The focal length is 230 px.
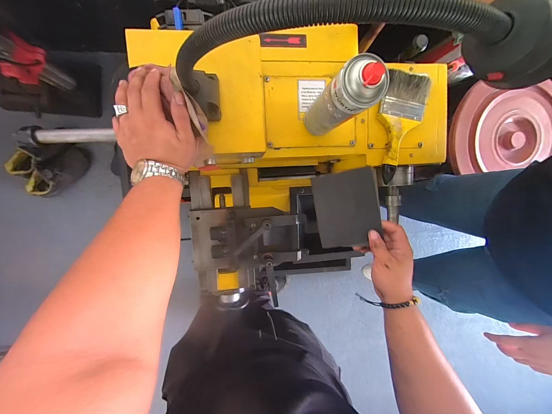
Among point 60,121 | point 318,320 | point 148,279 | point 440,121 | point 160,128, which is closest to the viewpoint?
point 148,279

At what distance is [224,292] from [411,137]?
592 mm

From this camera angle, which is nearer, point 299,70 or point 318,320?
point 299,70

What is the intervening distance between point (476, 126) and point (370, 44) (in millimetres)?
451

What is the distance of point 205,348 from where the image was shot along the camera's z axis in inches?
21.03

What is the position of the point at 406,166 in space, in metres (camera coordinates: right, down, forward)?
(0.313, -0.097, 0.561)

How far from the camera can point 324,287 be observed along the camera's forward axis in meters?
1.348

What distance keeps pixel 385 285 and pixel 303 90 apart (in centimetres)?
39.6

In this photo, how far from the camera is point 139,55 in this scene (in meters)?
0.347

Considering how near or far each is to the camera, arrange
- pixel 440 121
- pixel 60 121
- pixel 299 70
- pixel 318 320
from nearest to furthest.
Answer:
pixel 299 70
pixel 440 121
pixel 60 121
pixel 318 320

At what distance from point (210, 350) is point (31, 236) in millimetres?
1363

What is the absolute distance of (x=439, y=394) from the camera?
0.323 meters

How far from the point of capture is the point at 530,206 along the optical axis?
19.39 inches

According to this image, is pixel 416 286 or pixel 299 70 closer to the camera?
pixel 299 70

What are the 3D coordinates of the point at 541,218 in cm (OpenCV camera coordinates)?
(54.2, 2.3, 47.8)

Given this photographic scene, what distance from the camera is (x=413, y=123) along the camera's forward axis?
49.0cm

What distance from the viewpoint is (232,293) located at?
24.73 inches

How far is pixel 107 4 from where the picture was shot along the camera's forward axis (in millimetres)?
820

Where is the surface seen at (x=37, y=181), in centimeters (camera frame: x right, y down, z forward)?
(-105.2, -11.3, 103.0)

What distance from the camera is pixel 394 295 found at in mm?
373

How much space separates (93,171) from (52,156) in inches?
6.49

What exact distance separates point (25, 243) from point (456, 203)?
6.382 feet

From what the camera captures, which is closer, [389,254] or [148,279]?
[148,279]
